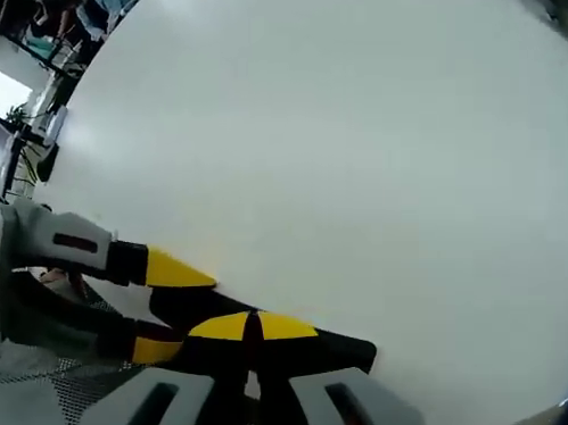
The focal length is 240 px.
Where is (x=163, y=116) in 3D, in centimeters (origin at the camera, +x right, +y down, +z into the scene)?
(-12.4, -10.1, 21.4)

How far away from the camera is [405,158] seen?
0.129 meters

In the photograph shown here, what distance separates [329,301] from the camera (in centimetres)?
12.7

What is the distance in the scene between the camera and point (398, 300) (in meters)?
0.114

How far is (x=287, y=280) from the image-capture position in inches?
5.41

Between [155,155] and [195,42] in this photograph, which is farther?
[195,42]

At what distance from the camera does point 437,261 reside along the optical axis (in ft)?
0.366

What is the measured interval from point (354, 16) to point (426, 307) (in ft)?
0.791

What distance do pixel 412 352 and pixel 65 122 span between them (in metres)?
0.765

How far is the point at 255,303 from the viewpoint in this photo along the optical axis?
0.459ft

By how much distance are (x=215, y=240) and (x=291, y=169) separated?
0.229 ft

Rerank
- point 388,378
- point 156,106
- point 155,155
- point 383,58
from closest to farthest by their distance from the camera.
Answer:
point 388,378 < point 383,58 < point 155,155 < point 156,106

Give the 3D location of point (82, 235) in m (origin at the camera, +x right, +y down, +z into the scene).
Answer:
(-0.110, 0.014, 0.098)

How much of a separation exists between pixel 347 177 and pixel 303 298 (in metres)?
0.075

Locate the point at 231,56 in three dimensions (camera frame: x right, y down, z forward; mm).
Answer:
(-48, -158, 200)

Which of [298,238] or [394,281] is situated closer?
[394,281]

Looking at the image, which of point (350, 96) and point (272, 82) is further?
point (272, 82)

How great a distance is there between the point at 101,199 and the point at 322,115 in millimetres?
257

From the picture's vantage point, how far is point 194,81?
211 mm

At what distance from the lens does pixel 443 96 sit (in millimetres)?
126

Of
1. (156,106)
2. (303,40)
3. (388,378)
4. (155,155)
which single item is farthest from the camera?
(156,106)

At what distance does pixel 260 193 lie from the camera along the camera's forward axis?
0.511 ft

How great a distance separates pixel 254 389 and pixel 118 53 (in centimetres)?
62.7
